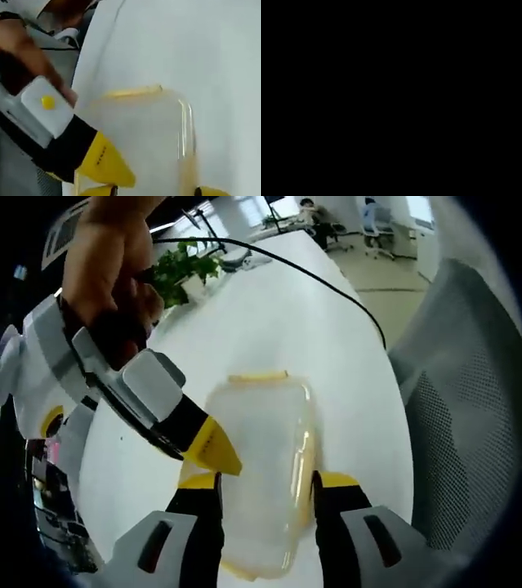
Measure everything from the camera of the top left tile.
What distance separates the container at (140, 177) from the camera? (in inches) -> ~7.3 inches
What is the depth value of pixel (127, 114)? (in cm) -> ~23.1 centimeters
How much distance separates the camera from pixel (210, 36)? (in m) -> ~0.224 meters
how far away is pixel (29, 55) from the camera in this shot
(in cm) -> ~8.7 centimeters
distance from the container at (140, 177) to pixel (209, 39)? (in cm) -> ~23.2 centimeters
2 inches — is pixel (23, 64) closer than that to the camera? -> No
